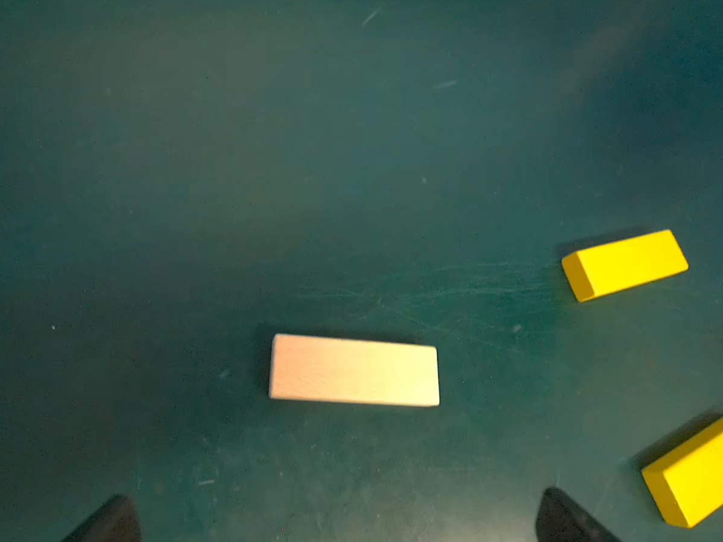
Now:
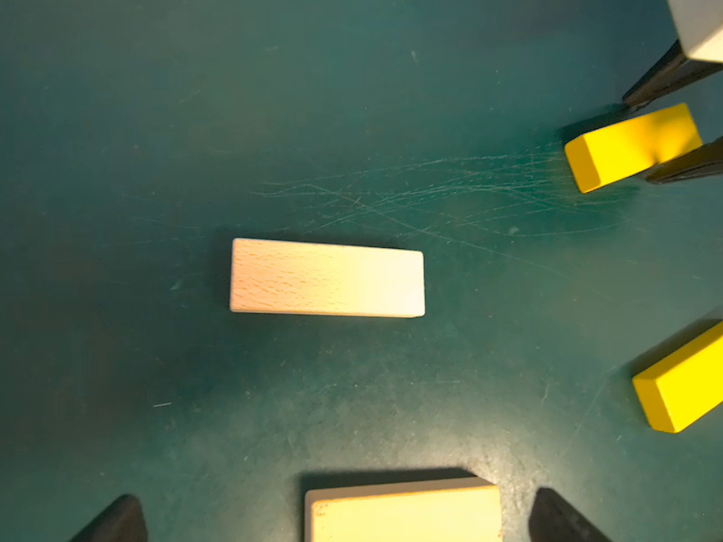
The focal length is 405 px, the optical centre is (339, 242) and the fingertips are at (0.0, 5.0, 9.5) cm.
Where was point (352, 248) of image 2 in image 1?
[374, 343]
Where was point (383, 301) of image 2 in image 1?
[402, 391]
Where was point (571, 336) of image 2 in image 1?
[578, 427]
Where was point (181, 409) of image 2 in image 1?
[223, 487]
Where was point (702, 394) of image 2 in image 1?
[711, 488]
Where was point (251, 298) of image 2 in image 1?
[288, 386]
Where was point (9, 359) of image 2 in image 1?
[80, 436]
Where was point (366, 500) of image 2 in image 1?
out of view
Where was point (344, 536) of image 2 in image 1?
out of view
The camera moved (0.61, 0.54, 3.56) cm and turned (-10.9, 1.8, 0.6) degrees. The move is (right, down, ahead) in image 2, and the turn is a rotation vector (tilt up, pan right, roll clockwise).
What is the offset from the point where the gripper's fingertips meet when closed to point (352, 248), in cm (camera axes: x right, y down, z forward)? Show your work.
In image 1: (374, 343)
Lens distortion: small, but non-square pixels can throw off triangulation
Estimated depth ≈ 17.5 cm
Right of the camera = (x − centre x) × depth ÷ focal length = (352 − 339) × 17.5 ÷ 405 = 0.6 cm
Down from the camera = (y − centre y) × depth ÷ focal length = (248 − 242) × 17.5 ÷ 405 = 0.3 cm
From the fingertips = (right, down, depth) − fingertips = (0.6, 0.3, 17.5) − (0.0, 5.0, 9.5) = (0.6, -4.7, 8.0) cm
If I closed now, would that point be between the fingertips? no
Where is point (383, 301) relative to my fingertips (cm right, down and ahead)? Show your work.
In image 1: (402, 391)
Lens distortion: small
Without the rotation = (402, 391) rotated by (10.9, -1.8, -0.6) degrees = (387, 307)
Parallax in y = 307 − 301 = 6 px, too small to triangulate
Estimated depth ≈ 17.5 cm
Right of the camera = (x − centre x) × depth ÷ focal length = (383 − 339) × 17.5 ÷ 405 = 1.9 cm
Down from the camera = (y − centre y) × depth ÷ focal length = (301 − 242) × 17.5 ÷ 405 = 2.5 cm
From the fingertips = (right, down, depth) − fingertips = (1.9, 2.5, 17.5) − (0.0, 5.0, 9.5) = (1.9, -2.5, 8.0) cm
If I closed now, would that point be between the fingertips? no
